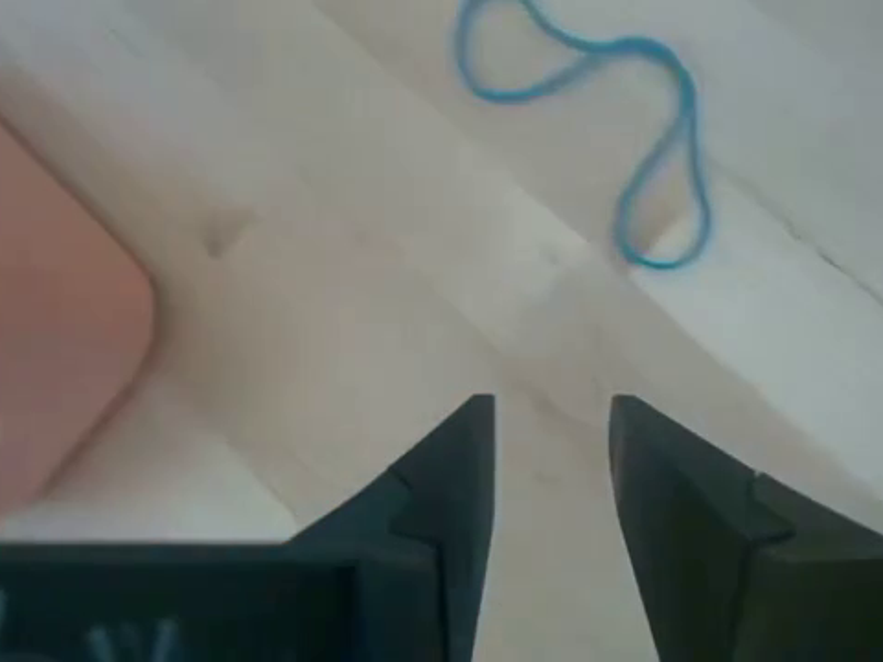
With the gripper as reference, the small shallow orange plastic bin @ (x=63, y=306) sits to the left.
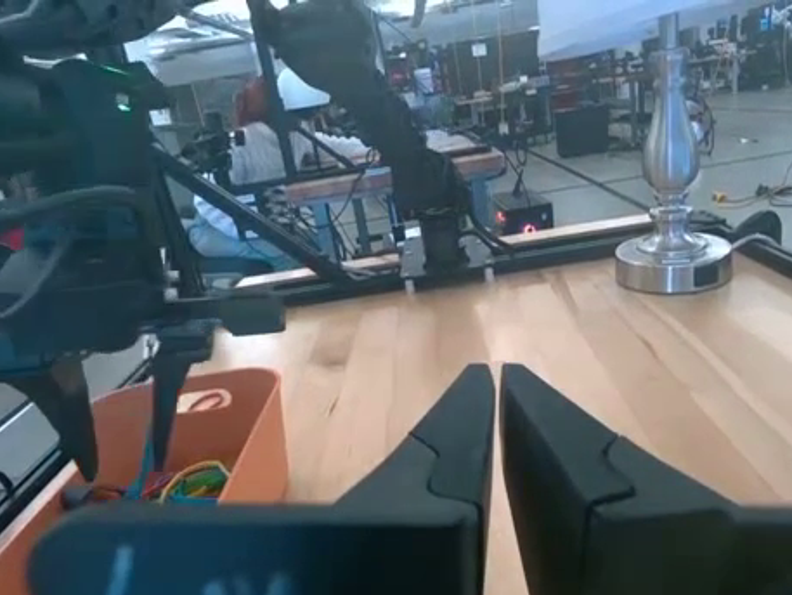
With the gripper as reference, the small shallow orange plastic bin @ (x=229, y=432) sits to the left.
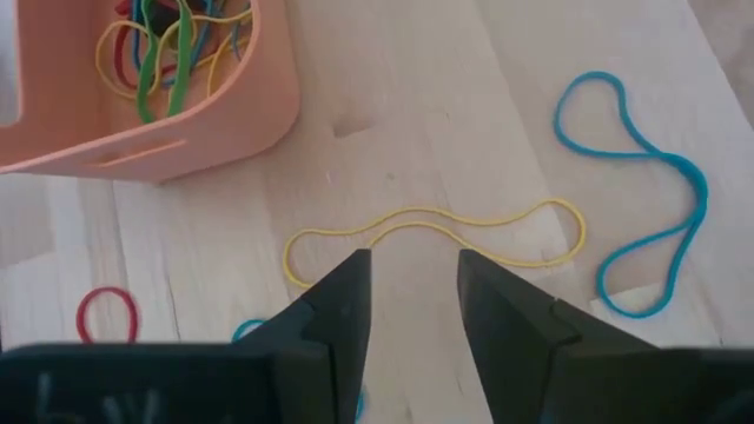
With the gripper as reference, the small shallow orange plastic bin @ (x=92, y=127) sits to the left.
